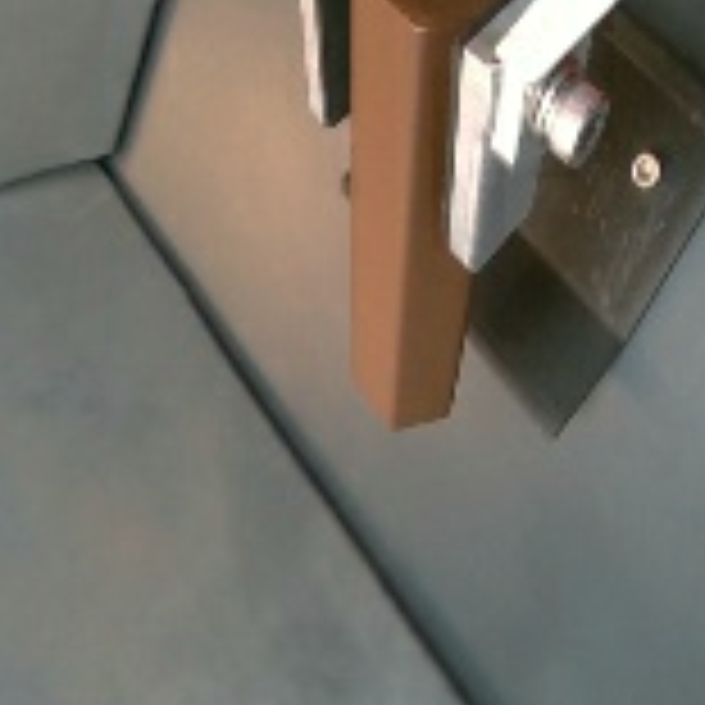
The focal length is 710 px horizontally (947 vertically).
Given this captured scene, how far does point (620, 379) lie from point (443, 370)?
0.13m

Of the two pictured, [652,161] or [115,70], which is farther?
[115,70]

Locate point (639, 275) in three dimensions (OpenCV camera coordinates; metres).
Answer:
(0.108, -0.022, 0.261)

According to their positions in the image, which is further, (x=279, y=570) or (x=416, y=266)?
(x=279, y=570)

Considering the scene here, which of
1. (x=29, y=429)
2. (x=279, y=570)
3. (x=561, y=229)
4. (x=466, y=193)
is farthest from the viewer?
(x=29, y=429)

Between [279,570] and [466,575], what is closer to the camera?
[466,575]

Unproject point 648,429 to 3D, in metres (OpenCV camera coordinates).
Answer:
(0.116, 0.023, 0.274)

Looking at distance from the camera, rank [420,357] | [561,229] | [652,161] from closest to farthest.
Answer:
[420,357] < [652,161] < [561,229]

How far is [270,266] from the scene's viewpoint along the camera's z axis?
384mm

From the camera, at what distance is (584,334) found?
0.27 metres

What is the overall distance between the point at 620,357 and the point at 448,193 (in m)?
0.17

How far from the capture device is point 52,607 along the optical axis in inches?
14.61

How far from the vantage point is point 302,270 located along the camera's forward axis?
1.217ft

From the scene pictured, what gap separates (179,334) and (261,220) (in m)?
0.07

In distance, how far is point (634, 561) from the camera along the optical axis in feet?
0.94

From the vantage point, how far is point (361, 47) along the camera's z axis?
127 millimetres

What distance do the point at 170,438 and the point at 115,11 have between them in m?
0.19

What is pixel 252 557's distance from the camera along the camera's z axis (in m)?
0.36

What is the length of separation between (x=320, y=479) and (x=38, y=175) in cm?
24.4

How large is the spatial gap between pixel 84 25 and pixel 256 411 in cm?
19.7

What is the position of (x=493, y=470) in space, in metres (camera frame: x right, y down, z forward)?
(0.063, 0.039, 0.319)

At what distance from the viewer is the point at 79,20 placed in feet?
1.33

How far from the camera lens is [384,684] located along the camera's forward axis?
339 mm
